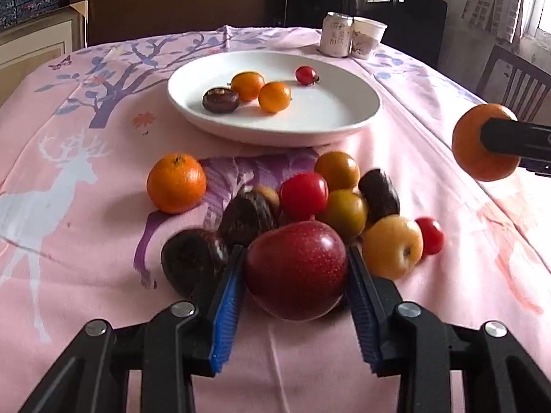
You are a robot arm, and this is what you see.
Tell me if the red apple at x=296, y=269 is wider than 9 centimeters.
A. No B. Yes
A
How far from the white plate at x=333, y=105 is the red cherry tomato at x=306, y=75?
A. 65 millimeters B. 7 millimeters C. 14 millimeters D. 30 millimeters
A
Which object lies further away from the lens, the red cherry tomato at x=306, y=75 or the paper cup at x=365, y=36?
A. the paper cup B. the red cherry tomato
A
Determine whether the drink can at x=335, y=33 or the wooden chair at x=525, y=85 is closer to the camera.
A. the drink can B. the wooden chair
A
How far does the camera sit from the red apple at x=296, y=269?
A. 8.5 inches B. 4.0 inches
B
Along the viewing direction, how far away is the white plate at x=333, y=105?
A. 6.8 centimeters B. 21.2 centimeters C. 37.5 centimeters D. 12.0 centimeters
C
